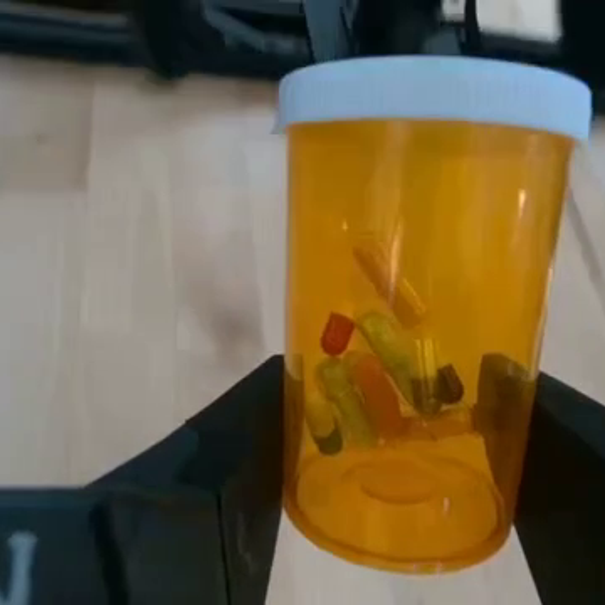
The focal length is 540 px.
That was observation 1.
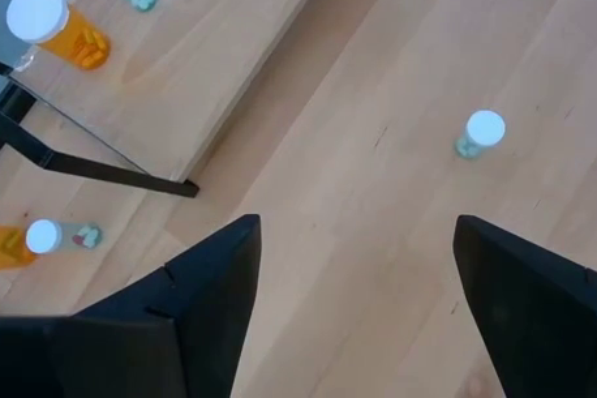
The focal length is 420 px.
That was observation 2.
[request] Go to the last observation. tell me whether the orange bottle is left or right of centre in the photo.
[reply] left
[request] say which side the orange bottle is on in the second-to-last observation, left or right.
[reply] right
